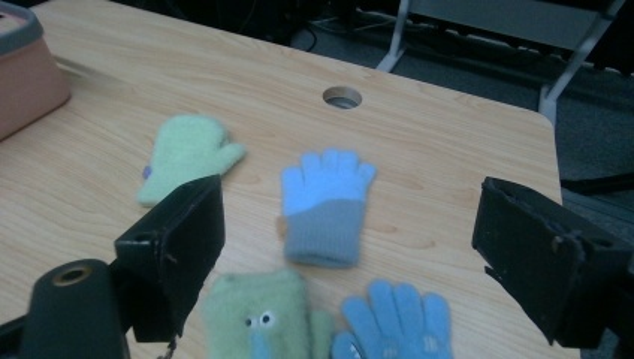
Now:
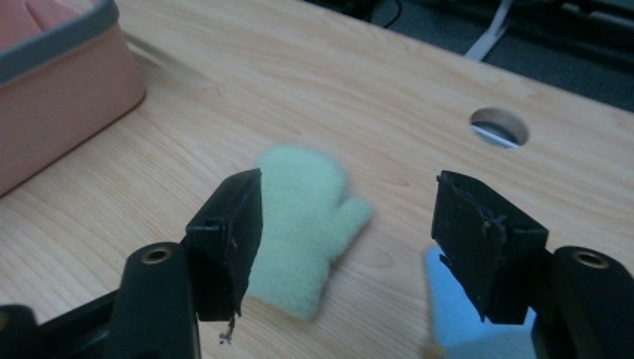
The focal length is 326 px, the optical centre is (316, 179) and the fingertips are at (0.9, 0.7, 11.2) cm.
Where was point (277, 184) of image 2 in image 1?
[175, 138]
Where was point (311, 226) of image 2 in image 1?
[199, 159]
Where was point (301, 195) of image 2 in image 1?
[192, 142]
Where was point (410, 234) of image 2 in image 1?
[272, 163]
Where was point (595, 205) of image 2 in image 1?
[398, 136]
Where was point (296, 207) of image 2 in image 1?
[189, 149]
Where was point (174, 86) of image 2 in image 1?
[94, 88]
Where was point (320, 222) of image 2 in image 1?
[206, 157]
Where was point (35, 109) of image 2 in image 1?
out of view
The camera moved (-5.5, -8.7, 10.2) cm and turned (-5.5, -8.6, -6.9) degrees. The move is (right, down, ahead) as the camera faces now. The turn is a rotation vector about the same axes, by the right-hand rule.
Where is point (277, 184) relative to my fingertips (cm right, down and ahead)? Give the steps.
Same point in image 1: (175, 138)
Lens distortion: small
With the camera's turn undone = (175, 138) rotated by (5.5, 8.6, 6.9) degrees = (235, 95)
Disparity in y = 95 - 184 = -89 px
Pixels from centre = 95 - 179 = -84 px
Depth = (focal length × move down - pixels from centre × move ahead) / disparity = (326 × (-8.7) - (-84) × 10.2) / (-89) = (-2836.2 - (-856.8)) / (-89) = -1979.4 / (-89) = 22.2 cm
Right of the camera = (x - centre x) × depth / focal length = (277 - 316) × 22.2 / 326 = -2.7 cm
Down from the camera = (y - centre y) × depth / focal length = (184 - 179) × 22.2 / 326 = 0.3 cm
From the fingertips = (right, down, depth) - fingertips = (-2.7, 0.3, 22.2) - (0.9, 0.7, 11.2) = (-3.6, -0.4, 11.0) cm
Would the fingertips close on that exact spot? no
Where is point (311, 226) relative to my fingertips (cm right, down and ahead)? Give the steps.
Same point in image 1: (199, 159)
Lens distortion: small
With the camera's turn undone = (199, 159) rotated by (5.5, 8.6, 6.9) degrees = (256, 118)
Disparity in y = 118 - 226 = -108 px
Pixels from centre = 118 - 179 = -61 px
Depth = (focal length × move down - pixels from centre × move ahead) / disparity = (326 × (-8.7) - (-61) × 10.2) / (-108) = (-2836.2 - (-622.2)) / (-108) = -2214 / (-108) = 20.5 cm
Right of the camera = (x - centre x) × depth / focal length = (311 - 316) × 20.5 / 326 = -0.3 cm
Down from the camera = (y - centre y) × depth / focal length = (226 - 179) × 20.5 / 326 = 3.0 cm
From the fingertips = (right, down, depth) - fingertips = (-0.3, 3.0, 20.5) - (0.9, 0.7, 11.2) = (-1.2, 2.3, 9.3) cm
Would the fingertips close on that exact spot? no
